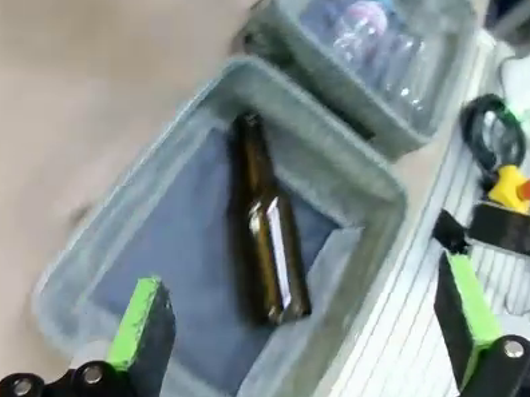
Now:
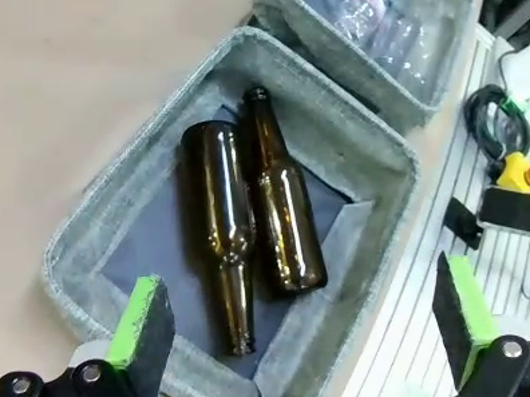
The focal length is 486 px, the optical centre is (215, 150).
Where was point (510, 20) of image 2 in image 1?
[513, 14]
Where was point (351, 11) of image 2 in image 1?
[351, 26]
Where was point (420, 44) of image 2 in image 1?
[421, 59]
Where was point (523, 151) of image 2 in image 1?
[518, 163]
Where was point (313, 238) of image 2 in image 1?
[299, 269]
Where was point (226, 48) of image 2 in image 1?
[220, 77]
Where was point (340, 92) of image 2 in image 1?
[334, 124]
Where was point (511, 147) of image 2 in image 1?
[506, 159]
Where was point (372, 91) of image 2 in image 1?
[367, 116]
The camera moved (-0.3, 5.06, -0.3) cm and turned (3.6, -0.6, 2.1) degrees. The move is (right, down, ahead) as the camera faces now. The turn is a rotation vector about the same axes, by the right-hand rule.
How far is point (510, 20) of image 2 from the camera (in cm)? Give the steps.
Same point in image 1: (513, 14)
Lens distortion: too large to triangulate
Estimated depth ≈ 178.0 cm
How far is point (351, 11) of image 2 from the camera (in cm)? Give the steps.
Same point in image 1: (351, 26)
Lens distortion: too large to triangulate
Estimated depth ≈ 54.3 cm
